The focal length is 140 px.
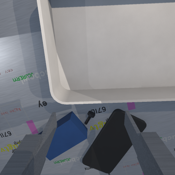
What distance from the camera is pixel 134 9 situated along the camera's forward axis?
0.671ft

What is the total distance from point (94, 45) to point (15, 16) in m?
0.129

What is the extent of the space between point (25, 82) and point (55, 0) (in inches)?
5.62

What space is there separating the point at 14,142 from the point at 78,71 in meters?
0.207

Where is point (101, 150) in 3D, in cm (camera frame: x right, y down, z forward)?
(3.0, 13.2, 28.6)

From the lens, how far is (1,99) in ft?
0.856

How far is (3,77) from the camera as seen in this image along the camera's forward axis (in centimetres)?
24.7

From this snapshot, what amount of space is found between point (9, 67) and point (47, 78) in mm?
66

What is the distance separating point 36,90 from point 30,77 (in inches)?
1.07

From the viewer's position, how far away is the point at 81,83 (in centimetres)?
24.4

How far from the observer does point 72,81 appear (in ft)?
0.799

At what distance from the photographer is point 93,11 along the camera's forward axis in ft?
0.678

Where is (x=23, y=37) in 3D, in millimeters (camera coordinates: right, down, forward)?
(-103, -80, 224)

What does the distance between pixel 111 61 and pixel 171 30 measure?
0.336ft

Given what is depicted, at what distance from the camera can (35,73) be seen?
0.797ft

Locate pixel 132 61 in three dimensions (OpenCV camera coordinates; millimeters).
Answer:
(75, -44, 230)

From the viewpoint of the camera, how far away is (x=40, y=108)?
10.46 inches

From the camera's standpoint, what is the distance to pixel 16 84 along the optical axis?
250 millimetres
